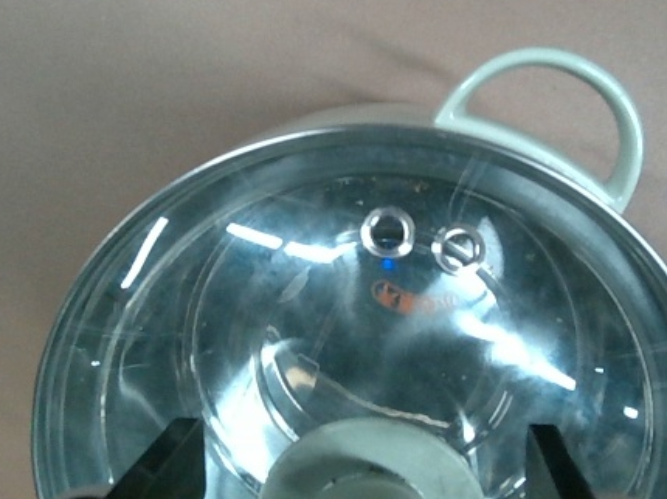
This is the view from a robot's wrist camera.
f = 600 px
To line up on the lid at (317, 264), the camera view shows the gripper should go up.
